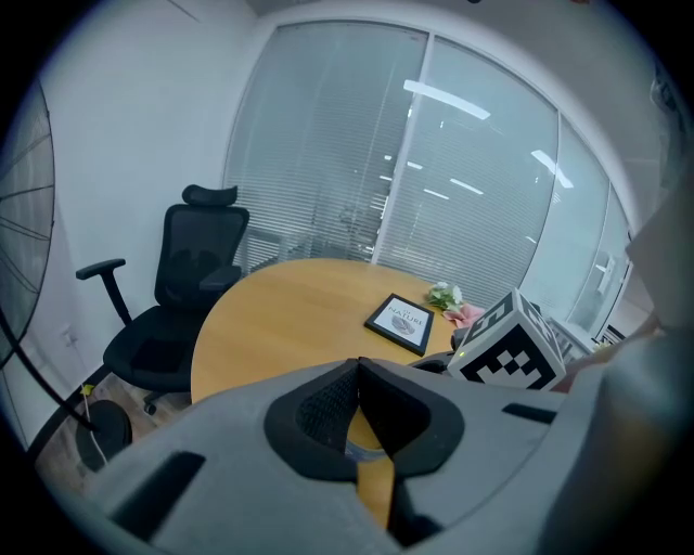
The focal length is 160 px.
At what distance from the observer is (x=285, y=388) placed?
6.7 centimetres

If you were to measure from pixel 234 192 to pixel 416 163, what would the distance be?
0.99m

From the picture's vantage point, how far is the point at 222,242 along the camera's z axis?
712 millimetres

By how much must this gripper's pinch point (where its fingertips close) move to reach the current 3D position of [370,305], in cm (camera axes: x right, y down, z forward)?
(5.2, 2.7, 36.2)

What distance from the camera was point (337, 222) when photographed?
87.5 cm

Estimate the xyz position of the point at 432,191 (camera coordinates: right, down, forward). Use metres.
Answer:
(0.428, -0.451, 0.745)

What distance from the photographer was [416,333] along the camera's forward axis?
0.38 metres

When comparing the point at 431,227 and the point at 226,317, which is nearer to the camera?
the point at 226,317

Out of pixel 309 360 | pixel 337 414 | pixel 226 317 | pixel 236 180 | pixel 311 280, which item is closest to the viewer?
pixel 337 414

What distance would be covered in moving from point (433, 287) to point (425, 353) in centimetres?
34.9

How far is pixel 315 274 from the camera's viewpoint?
0.58 metres

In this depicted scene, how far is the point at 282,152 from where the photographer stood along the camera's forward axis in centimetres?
74.7

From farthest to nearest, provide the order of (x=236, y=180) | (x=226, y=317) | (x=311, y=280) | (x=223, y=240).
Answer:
(x=236, y=180)
(x=223, y=240)
(x=311, y=280)
(x=226, y=317)

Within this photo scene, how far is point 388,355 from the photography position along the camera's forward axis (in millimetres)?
310

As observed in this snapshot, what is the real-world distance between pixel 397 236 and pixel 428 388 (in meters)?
0.86

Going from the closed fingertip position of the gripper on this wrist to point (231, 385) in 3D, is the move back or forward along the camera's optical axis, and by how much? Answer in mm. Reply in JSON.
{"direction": "forward", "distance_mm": 65}

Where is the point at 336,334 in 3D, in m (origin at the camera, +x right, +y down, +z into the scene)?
(-0.028, 0.120, 0.333)

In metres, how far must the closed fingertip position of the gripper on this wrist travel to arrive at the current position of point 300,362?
0.19

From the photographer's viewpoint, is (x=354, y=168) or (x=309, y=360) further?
(x=354, y=168)

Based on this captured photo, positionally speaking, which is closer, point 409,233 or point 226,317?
point 226,317

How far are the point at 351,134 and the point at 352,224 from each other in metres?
0.49

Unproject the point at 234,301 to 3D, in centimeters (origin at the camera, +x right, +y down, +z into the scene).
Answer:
(-26.8, 5.7, 33.4)

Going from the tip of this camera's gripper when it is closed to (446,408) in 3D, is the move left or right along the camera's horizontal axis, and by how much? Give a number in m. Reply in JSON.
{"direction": "right", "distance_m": 0.029}

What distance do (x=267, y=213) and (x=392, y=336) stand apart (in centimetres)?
95.7

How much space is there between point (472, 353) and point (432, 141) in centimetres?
100.2

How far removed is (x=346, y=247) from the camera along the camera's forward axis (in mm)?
922

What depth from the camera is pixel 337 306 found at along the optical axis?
1.412ft
